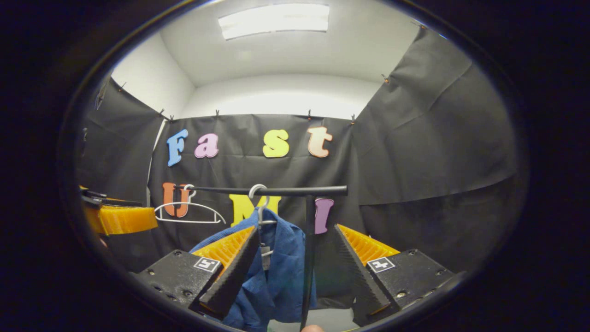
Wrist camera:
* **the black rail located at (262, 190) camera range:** 297mm
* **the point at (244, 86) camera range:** 1760mm
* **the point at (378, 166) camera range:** 753mm
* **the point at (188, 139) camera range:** 839mm
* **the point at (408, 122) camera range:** 483mm
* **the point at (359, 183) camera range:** 951mm
